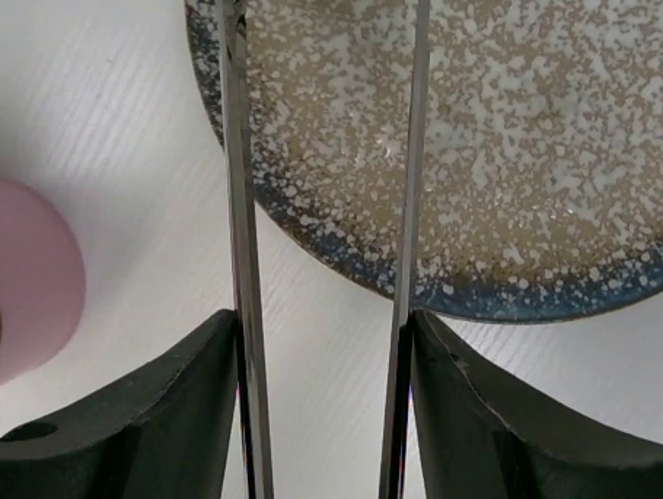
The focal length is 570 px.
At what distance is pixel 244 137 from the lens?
0.26 m

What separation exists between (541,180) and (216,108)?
0.480ft

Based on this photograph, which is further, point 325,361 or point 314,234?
point 325,361

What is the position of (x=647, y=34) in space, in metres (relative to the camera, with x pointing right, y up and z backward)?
(0.134, 0.091, -0.237)

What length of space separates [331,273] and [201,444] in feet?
0.57

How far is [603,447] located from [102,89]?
271mm

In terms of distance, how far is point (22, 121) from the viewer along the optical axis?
0.28 m

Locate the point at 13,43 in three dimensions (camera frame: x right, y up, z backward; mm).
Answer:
(-155, 100, -276)

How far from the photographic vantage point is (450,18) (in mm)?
245

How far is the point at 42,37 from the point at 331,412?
230 millimetres

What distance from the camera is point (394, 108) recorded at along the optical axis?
0.25 m

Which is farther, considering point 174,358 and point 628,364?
point 628,364

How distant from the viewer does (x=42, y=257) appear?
258mm

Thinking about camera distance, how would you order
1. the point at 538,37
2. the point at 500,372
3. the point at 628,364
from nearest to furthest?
the point at 500,372
the point at 538,37
the point at 628,364

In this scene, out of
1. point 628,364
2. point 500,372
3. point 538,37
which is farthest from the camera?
point 628,364

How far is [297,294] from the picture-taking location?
0.28 meters

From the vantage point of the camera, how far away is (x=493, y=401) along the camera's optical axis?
0.289 ft

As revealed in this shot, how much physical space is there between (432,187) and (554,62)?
0.07 m

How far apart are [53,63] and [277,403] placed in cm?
19.9

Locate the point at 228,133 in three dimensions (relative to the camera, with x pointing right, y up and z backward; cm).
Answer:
(-4.5, 5.1, -24.9)

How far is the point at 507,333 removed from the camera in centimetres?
26.8

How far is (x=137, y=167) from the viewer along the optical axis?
0.28 m

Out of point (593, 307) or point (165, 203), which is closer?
point (593, 307)
